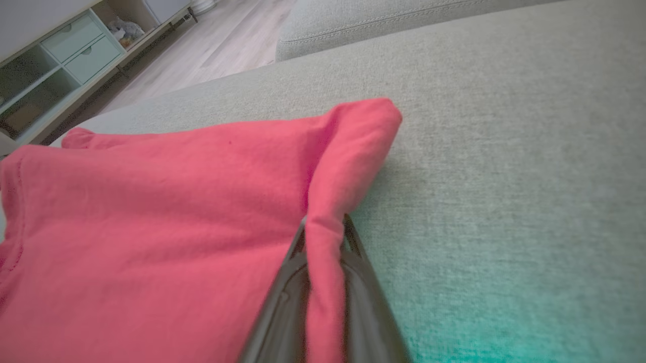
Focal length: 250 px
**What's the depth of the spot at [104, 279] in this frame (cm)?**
9.3 centimetres

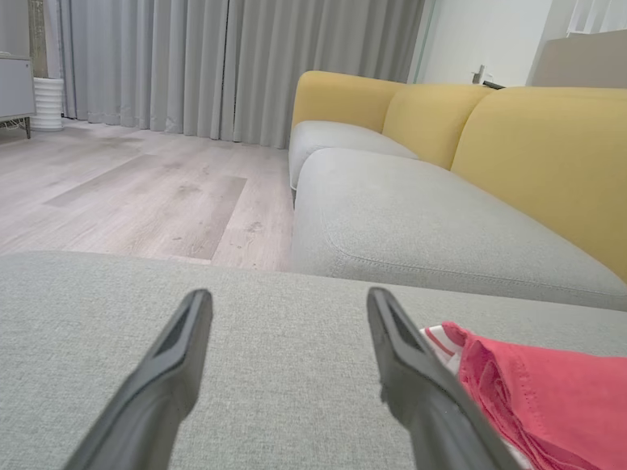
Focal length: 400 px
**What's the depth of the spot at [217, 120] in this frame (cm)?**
353.7 centimetres

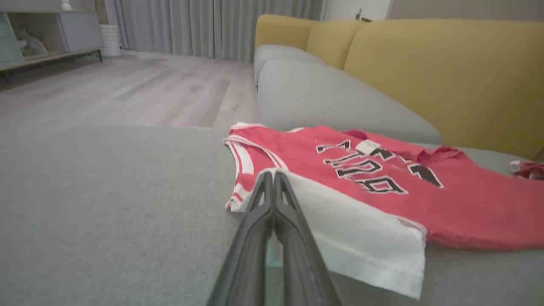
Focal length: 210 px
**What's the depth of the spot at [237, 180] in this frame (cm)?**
23.3 centimetres

